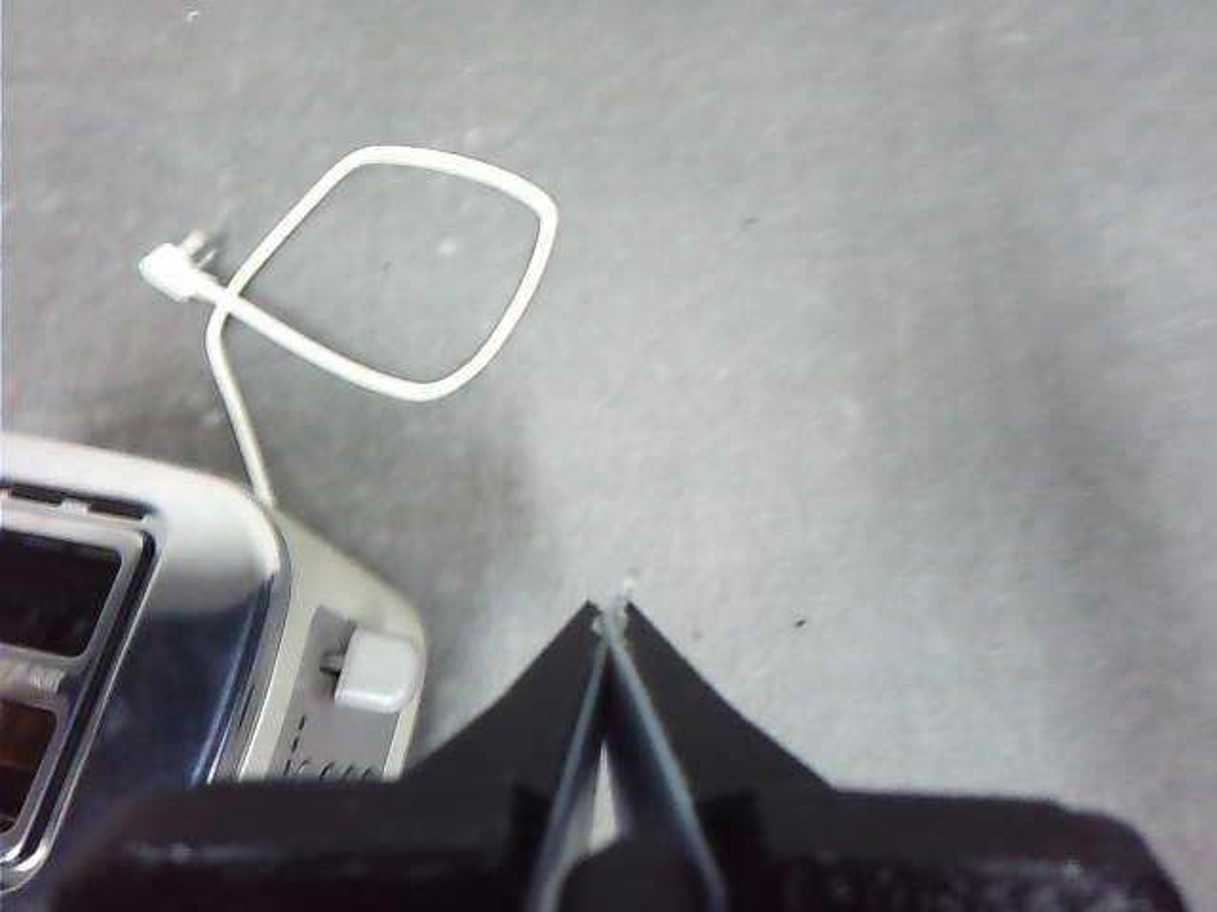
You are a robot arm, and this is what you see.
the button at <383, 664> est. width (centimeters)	3
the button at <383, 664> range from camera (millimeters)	308
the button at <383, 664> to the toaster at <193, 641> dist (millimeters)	63
